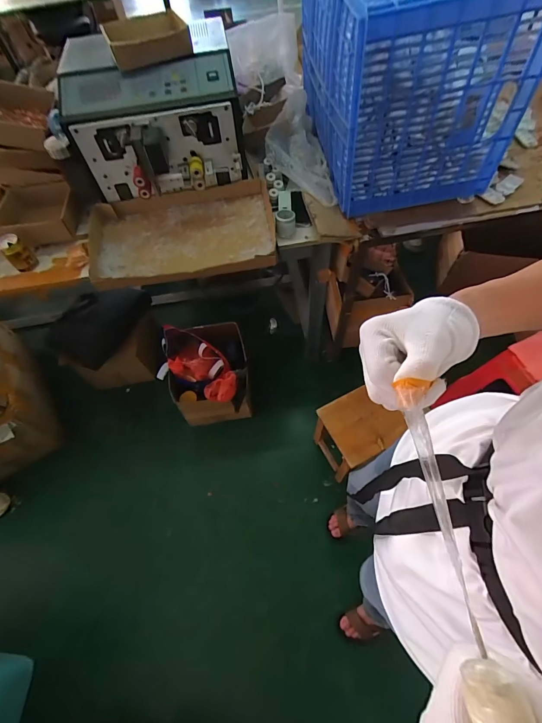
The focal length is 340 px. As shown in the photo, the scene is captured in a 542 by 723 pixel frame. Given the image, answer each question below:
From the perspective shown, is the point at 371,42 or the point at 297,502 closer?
the point at 371,42

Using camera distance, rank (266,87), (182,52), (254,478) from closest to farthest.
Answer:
(182,52) → (266,87) → (254,478)

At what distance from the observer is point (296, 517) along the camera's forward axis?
4.073 ft

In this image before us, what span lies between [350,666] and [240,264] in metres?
1.181

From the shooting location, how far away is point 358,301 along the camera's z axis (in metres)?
1.160

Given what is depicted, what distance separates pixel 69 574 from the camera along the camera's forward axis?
1.184m

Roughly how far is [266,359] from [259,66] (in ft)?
3.255

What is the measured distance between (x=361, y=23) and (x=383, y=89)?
123mm

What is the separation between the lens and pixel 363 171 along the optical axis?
0.856 metres

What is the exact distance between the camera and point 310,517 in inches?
48.60

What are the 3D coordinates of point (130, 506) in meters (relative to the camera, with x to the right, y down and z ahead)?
(-0.523, 0.540, 1.278)

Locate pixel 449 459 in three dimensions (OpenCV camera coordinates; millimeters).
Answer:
(169, 92, 324)

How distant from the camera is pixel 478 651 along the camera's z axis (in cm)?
16.7

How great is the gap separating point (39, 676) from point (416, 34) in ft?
6.158

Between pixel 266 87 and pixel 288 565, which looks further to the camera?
pixel 288 565

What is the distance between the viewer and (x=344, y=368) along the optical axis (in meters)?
1.464

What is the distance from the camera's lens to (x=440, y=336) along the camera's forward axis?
0.854ft

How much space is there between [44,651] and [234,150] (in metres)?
1.578

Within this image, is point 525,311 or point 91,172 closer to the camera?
point 525,311

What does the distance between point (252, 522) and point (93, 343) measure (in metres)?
0.922

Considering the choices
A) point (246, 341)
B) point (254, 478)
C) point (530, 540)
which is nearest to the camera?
point (530, 540)

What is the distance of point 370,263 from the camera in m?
1.174

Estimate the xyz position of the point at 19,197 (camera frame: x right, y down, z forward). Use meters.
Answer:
(-0.751, -0.490, 1.026)
